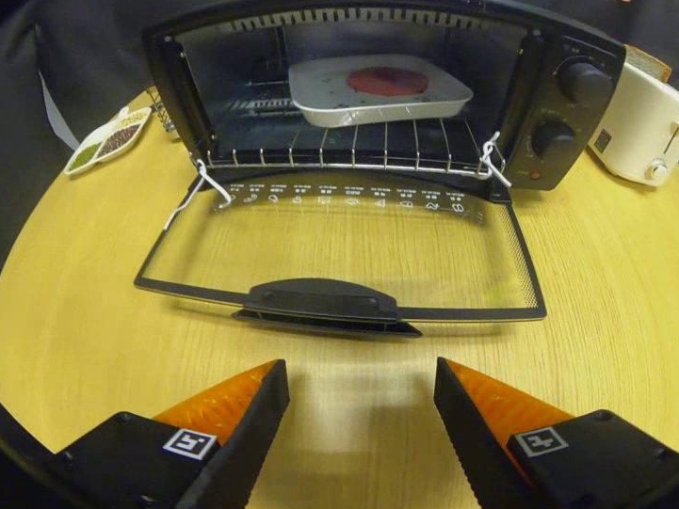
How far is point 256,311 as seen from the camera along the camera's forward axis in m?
0.18

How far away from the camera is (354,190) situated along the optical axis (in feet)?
0.84

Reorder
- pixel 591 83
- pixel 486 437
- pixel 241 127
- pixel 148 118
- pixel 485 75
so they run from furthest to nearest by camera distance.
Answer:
pixel 148 118
pixel 241 127
pixel 485 75
pixel 591 83
pixel 486 437

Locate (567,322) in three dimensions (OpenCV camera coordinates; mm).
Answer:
(165, 60, 170)

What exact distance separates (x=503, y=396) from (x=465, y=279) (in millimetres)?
118

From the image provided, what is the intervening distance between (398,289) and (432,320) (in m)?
0.06

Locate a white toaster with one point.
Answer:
(645, 134)

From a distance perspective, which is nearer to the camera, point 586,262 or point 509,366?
point 509,366

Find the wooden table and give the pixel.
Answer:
(641, 294)

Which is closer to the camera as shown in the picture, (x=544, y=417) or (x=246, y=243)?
(x=544, y=417)

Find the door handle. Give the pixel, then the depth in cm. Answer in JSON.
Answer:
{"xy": [320, 302], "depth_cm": 15.8}

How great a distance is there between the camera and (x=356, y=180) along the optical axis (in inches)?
10.03

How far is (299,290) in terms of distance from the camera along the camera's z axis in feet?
0.54

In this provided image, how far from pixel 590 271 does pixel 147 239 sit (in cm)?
39.2

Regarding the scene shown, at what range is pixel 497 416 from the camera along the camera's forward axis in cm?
8.3

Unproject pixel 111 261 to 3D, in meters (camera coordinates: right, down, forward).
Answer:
(-0.216, 0.010, 0.224)

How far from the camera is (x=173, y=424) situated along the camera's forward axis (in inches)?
3.07

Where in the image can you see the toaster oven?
[358,87]

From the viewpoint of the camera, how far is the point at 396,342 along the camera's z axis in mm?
182

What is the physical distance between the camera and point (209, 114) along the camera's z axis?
21.3cm

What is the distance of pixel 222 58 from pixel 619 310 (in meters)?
0.43
